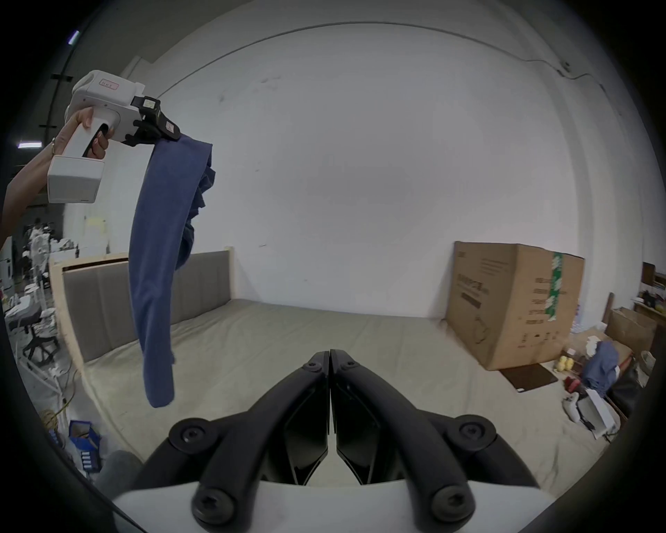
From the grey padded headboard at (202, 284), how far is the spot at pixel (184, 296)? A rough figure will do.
The distance is about 165 millimetres.

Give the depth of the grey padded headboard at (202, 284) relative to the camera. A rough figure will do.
Estimated at 1035 millimetres.

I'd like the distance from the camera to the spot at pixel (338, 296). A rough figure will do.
1242 millimetres, roughly.

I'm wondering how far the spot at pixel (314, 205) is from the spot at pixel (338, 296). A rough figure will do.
I get 593 millimetres.

